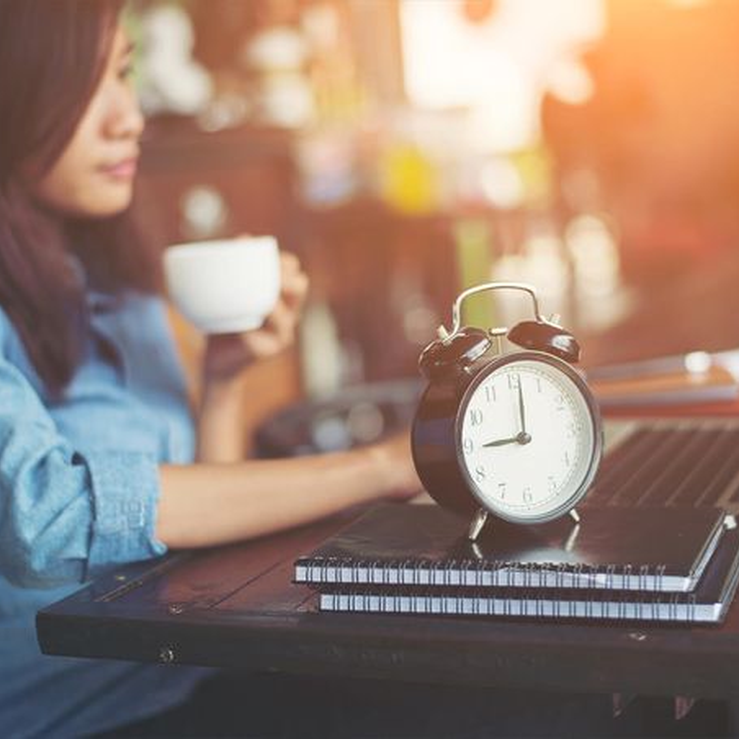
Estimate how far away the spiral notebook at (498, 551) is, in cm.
84.0
